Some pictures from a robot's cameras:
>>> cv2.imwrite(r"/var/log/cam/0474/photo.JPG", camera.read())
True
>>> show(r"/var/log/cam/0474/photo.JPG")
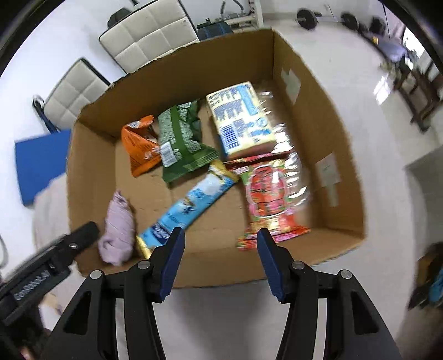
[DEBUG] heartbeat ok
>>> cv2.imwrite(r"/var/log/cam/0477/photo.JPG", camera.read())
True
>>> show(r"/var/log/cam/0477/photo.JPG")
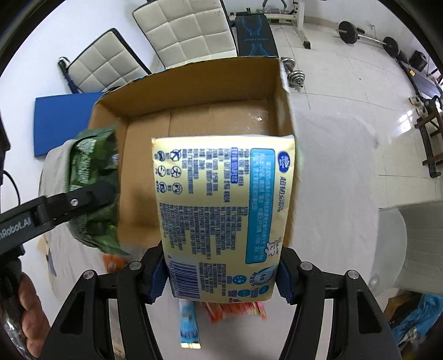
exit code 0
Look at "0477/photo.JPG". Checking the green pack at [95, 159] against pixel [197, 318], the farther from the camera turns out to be pixel [197, 318].
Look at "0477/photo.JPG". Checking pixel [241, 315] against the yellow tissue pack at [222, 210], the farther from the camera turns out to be pixel [241, 315].
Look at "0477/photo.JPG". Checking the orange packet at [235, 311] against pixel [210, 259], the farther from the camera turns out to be the orange packet at [235, 311].
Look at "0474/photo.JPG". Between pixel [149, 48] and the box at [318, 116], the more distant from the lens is pixel [149, 48].
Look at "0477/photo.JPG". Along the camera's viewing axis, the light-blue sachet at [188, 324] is 20 cm out.
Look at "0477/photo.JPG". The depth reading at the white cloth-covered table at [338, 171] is 19 cm.
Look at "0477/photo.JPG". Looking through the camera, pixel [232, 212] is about 7 cm away.
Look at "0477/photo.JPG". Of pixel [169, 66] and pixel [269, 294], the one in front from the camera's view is pixel [269, 294].
